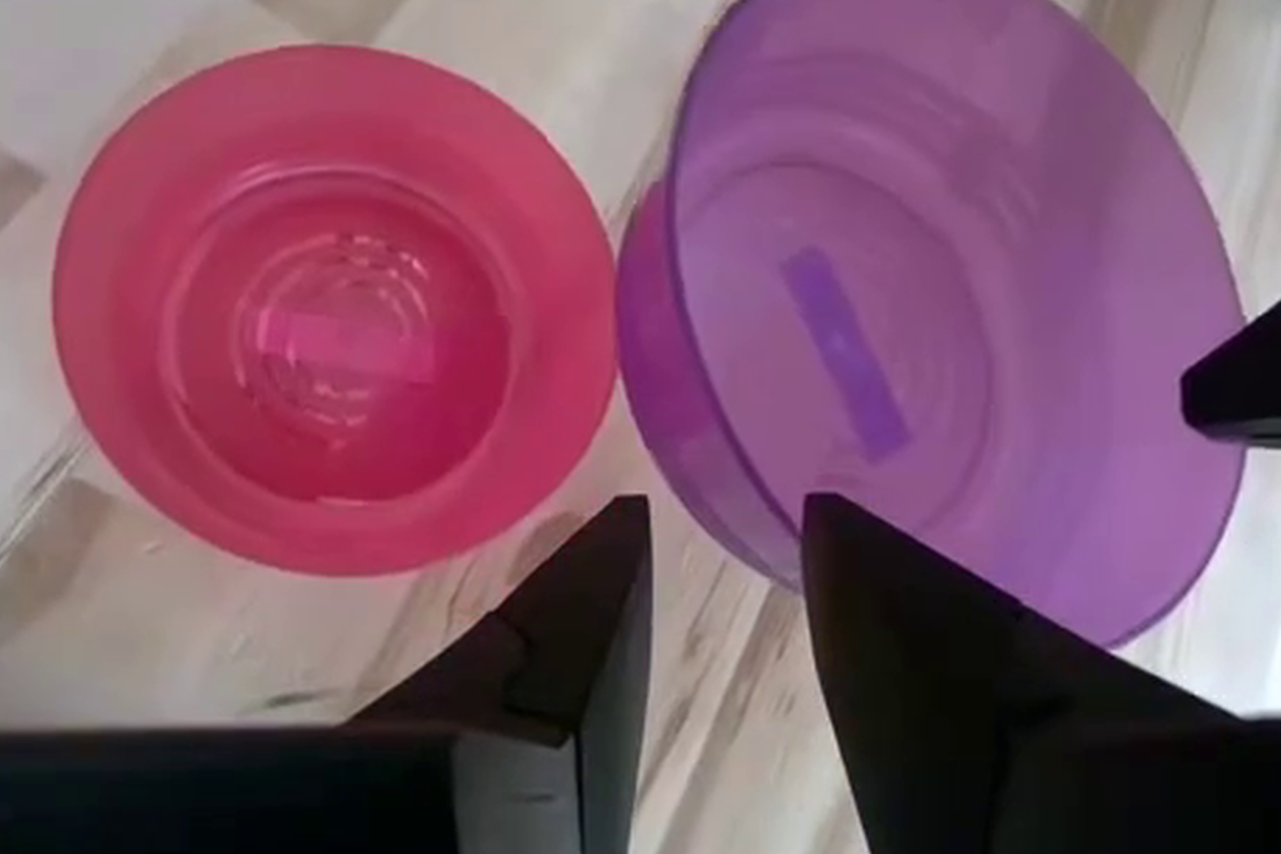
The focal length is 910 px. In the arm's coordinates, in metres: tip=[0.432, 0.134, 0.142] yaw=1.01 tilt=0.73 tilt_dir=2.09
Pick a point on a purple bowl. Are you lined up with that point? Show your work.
Purple bowl: at (925, 272)
Going straight down, the gripper lands at: (481, 582)
Error right in the picture ≈ 0.064 m
Error up in the picture ≈ 0.058 m
Picture right, in the arm's axes = (cos(yaw), sin(yaw)) = (cos(1.01), sin(1.01)) = (0.532, 0.847)
Picture up, in the arm's axes = (-sin(yaw), cos(yaw)) = (-0.847, 0.532)
Move = error right · picture right + error up · picture up = 0.064 · (0.532, 0.847) + 0.058 · (-0.847, 0.532) = (-0.015, 0.085) m
Goal = tip + move = (0.432, 0.134) + (-0.015, 0.085) = (0.417, 0.219) m
Length of the move = √((-0.015)² + 0.085²) = 0.086 m
Lined up (within 0.02 m)? 0.086 ≥ 0.02, so no
